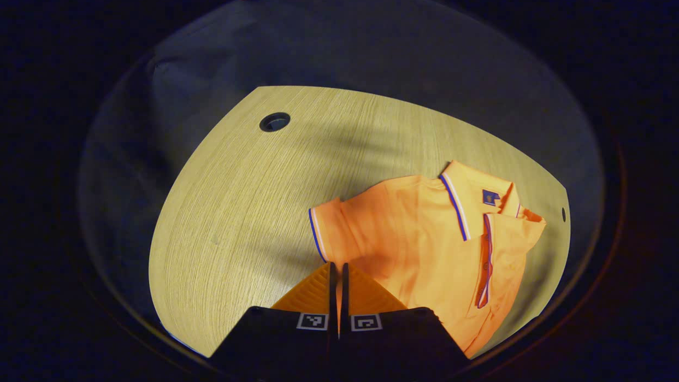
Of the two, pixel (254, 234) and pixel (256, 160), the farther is pixel (256, 160).
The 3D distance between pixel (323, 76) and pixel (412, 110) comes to 19.5 cm.
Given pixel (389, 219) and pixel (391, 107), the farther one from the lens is pixel (391, 107).
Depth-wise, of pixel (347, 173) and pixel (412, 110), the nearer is pixel (347, 173).
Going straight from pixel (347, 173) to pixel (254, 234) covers 14.2 cm.
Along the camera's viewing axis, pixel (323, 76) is 28.6 cm out.
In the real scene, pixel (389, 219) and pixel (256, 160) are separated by 20.0 cm, point to point.
